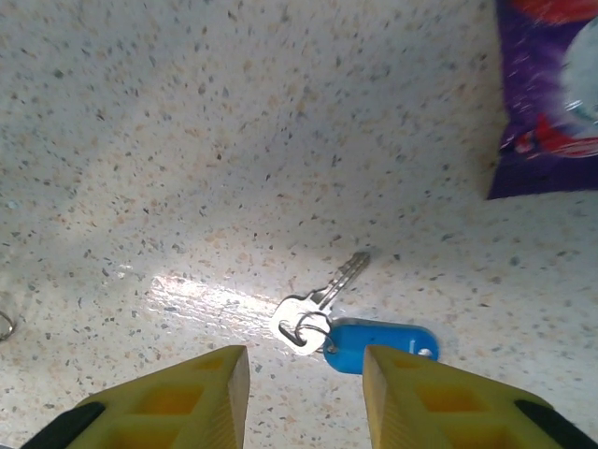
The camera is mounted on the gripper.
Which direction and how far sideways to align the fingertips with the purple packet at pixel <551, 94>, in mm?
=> 76 mm to the right
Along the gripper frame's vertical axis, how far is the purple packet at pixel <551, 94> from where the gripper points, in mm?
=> 60 mm up
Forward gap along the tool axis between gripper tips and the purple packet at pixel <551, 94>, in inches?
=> 2.0 in
